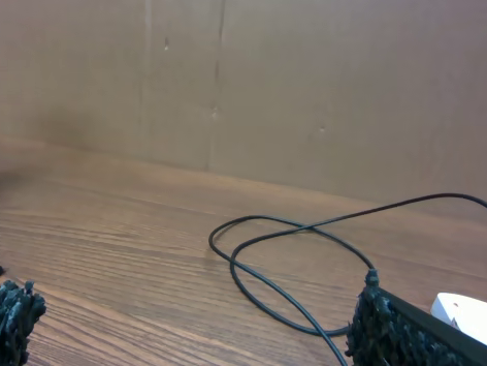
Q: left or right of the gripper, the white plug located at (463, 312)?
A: Pretty sure it's right.
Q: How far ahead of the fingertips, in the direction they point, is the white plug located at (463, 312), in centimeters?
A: Estimated 16.8 cm.
